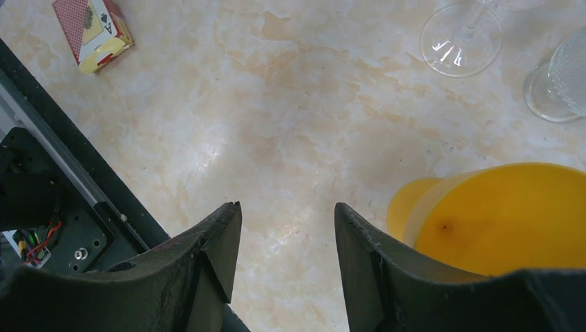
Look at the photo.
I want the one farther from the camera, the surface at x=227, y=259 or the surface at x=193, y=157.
surface at x=193, y=157

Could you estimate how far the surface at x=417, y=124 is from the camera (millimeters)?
276

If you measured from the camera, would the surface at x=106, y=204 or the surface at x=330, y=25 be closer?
surface at x=330, y=25

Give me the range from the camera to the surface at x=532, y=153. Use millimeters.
254

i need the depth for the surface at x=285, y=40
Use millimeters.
307

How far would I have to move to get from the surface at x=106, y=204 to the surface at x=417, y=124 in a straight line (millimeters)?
357

